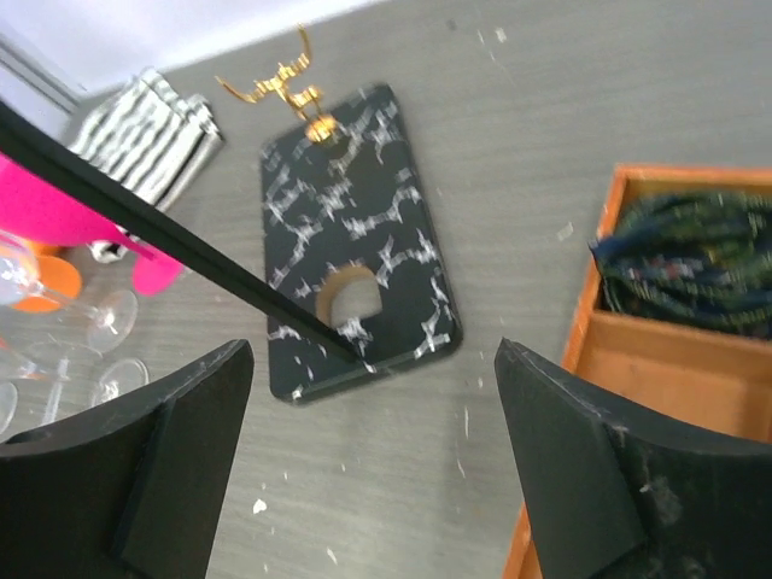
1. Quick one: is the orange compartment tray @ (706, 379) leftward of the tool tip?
no
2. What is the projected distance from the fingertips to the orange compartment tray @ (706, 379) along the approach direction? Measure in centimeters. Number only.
3.6
